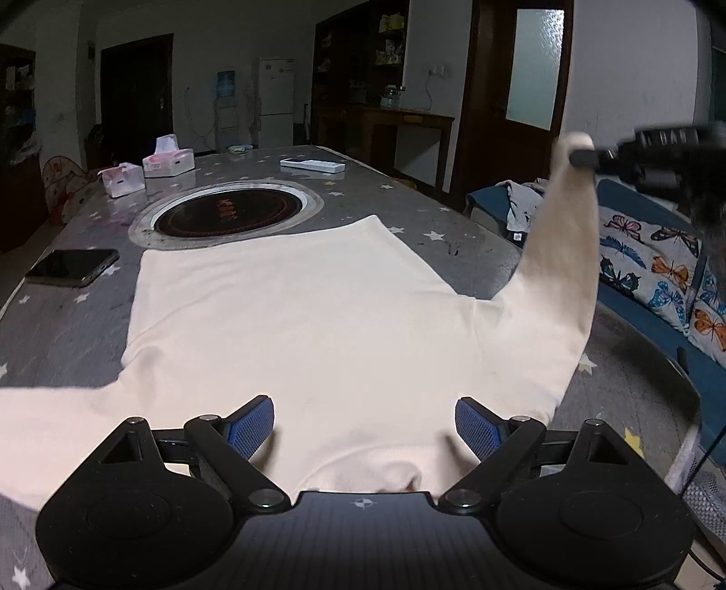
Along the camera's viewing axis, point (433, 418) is 0.2m out.
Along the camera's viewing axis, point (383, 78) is 2.8m out.
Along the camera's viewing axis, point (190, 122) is 3.6m out.
